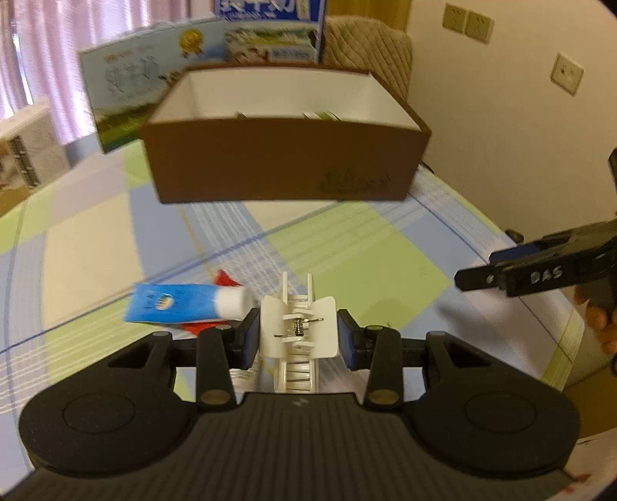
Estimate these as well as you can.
The z-distance from the camera to the spot at (377, 331) is 103 millimeters.
Looking at the spot at (531, 202) and the spot at (209, 205), the one further back is the spot at (531, 202).
Between the spot at (159, 72) and the spot at (379, 274), the one that comes first in depth is the spot at (379, 274).
Looking at the spot at (472, 190) and the spot at (281, 478), the one further back is the spot at (472, 190).
A string stretched from the spot at (377, 331) to the spot at (379, 274) would measure 214 millimeters.
